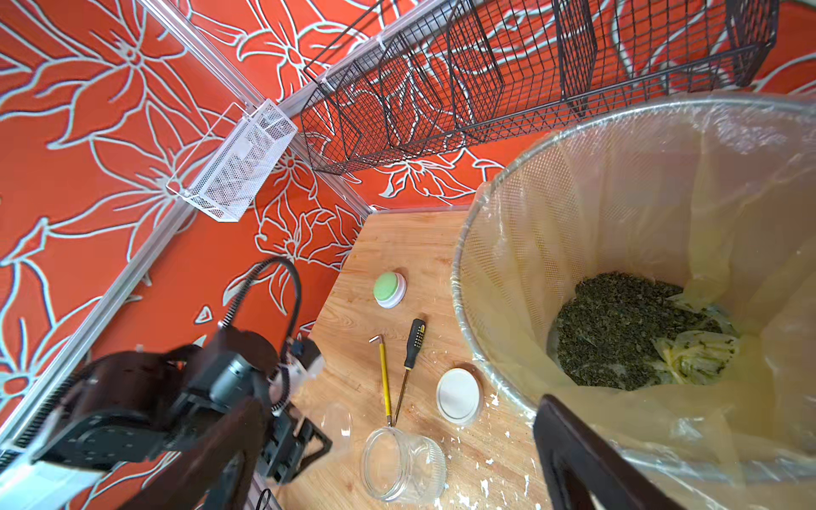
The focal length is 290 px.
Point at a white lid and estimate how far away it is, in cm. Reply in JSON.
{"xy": [457, 388], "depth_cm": 48.8}
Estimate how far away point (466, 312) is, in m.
0.250
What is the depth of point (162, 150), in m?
0.626
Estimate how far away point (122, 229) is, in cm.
58.4
